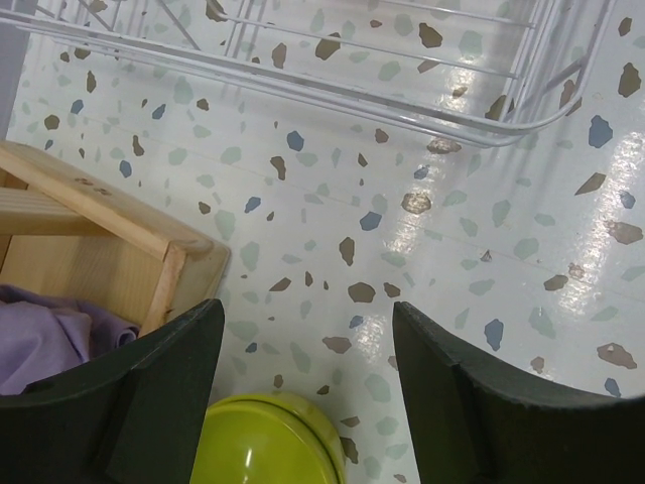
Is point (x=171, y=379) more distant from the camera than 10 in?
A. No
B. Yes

A

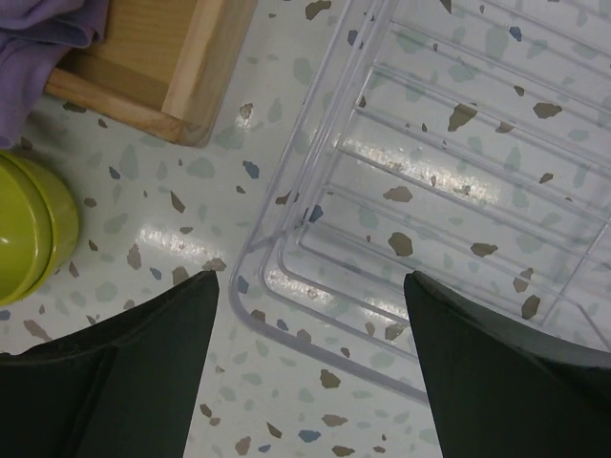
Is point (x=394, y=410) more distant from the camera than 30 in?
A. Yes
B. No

B

